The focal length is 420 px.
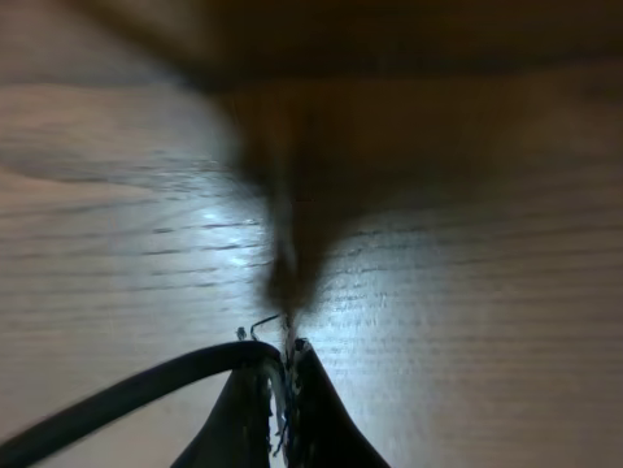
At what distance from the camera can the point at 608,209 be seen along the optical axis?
0.282ft

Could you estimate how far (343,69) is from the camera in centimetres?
7.3

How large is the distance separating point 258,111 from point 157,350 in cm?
7.5

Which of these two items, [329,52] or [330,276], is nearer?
[329,52]

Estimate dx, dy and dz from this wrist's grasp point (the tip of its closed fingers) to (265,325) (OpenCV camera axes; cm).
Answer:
(-0.2, -1.1, 1.3)

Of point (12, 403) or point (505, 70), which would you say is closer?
point (505, 70)

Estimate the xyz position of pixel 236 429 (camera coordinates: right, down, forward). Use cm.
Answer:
(-1.1, 3.0, 6.3)

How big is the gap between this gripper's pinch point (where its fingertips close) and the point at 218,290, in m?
0.025

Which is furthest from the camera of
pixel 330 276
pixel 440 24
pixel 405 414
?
pixel 405 414

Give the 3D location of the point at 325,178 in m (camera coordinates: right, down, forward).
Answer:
(0.002, -0.011, 0.084)

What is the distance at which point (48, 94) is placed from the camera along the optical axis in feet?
0.249

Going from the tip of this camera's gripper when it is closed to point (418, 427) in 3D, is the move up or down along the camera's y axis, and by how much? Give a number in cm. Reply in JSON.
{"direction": "down", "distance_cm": 2.2}

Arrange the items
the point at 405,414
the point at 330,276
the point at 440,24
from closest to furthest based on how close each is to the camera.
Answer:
the point at 440,24
the point at 330,276
the point at 405,414

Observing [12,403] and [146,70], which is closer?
[146,70]

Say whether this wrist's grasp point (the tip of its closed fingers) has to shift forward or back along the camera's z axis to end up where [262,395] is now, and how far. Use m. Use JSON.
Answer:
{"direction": "back", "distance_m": 0.019}

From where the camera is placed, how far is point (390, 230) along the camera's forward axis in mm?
90

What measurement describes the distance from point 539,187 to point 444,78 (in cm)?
2.9

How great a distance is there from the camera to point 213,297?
0.103m

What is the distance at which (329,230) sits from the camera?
0.091 m

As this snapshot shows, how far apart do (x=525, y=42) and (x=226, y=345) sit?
9.3 cm

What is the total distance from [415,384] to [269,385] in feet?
0.174

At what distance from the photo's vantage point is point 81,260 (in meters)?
0.098

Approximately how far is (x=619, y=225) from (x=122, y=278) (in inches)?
4.27

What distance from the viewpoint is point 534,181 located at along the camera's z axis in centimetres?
8.3

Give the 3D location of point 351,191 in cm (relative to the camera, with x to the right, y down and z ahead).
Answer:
(0.8, -0.8, 8.6)

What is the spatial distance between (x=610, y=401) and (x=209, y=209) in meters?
0.114

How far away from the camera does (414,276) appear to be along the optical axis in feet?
0.317
